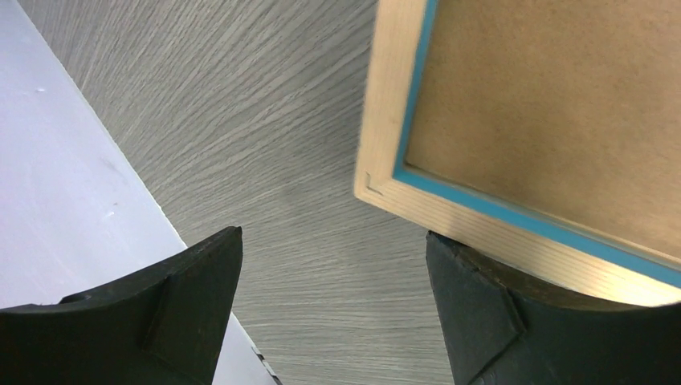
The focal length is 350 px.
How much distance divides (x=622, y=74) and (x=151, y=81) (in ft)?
0.733

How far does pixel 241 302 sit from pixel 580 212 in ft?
0.808

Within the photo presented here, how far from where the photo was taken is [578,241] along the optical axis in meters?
0.112

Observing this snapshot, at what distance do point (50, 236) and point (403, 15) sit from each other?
0.337m

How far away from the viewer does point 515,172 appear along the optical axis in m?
0.118

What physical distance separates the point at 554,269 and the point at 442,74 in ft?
0.248

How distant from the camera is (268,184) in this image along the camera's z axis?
19.4cm

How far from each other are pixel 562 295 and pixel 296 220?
139 millimetres

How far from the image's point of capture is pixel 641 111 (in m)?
0.094

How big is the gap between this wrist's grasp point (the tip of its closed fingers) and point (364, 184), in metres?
0.025

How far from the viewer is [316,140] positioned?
161 mm

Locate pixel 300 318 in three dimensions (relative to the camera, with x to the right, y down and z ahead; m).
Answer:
(-0.028, 0.087, 0.243)

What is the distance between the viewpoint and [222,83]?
175 millimetres

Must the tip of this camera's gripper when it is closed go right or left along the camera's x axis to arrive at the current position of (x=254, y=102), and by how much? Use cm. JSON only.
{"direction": "left", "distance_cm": 3.9}

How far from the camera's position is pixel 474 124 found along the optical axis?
4.67 inches

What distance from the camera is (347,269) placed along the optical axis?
0.631 feet

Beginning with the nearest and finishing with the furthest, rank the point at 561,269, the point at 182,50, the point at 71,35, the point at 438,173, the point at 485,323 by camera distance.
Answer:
the point at 485,323 → the point at 561,269 → the point at 438,173 → the point at 182,50 → the point at 71,35

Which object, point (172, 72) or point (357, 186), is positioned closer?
point (357, 186)

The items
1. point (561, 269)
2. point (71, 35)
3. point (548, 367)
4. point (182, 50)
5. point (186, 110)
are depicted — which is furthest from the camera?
point (71, 35)

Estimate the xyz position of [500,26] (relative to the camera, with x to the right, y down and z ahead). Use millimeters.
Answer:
(48, -50, 102)

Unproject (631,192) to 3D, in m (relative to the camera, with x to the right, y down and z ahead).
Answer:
(0.088, -0.001, 0.103)

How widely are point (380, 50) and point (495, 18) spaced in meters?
0.037

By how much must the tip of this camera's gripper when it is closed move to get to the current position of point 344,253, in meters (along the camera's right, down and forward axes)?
(0.005, 0.014, 0.037)

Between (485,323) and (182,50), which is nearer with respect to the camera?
(485,323)

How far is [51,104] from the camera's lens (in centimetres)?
31.4

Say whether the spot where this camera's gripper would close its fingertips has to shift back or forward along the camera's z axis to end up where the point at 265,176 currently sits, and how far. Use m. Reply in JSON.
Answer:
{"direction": "forward", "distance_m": 0.042}

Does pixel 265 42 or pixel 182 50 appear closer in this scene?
pixel 265 42
